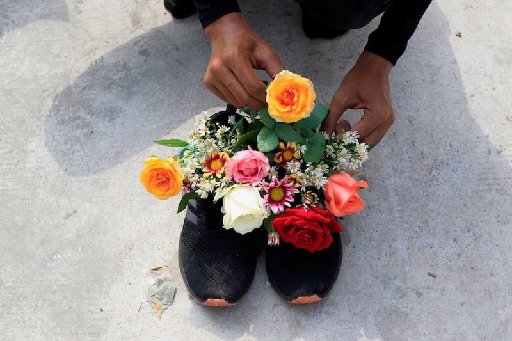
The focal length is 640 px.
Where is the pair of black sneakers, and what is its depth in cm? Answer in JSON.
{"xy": [238, 255], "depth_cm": 99.1}
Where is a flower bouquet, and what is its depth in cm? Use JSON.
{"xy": [269, 168], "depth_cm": 84.6}
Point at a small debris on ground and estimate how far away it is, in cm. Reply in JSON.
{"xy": [160, 289], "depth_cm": 102.0}
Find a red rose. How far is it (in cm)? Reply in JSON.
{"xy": [306, 228], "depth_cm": 82.7}
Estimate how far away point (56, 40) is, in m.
1.26
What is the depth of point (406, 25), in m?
0.97
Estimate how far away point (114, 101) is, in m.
1.19
